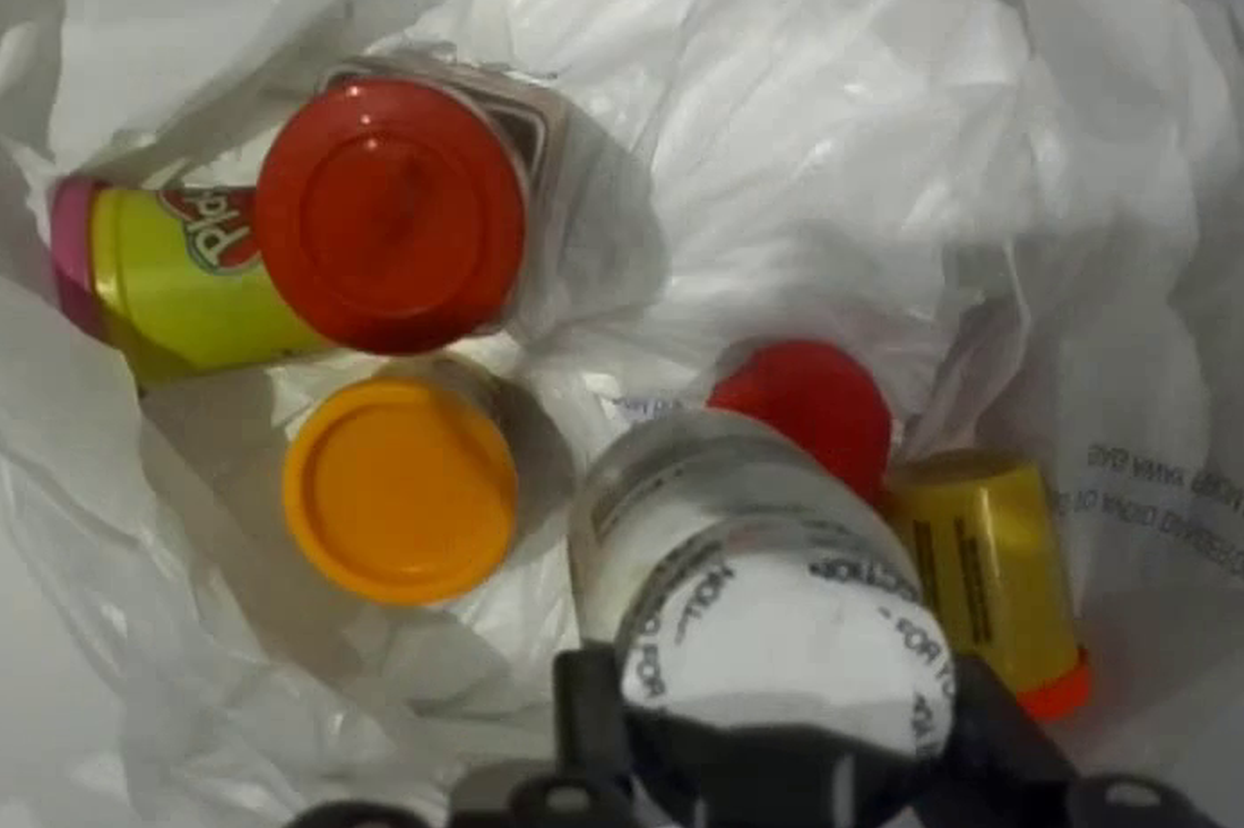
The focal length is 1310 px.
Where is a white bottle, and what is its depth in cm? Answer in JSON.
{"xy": [739, 569], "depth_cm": 15.1}
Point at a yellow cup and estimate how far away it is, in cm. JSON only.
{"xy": [165, 291], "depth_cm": 28.1}
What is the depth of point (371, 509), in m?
0.28
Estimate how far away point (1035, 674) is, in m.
0.30
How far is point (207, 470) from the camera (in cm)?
29.6
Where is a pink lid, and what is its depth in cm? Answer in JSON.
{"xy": [77, 192], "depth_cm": 28.1}
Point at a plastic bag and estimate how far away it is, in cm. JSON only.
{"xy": [954, 138], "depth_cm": 29.3}
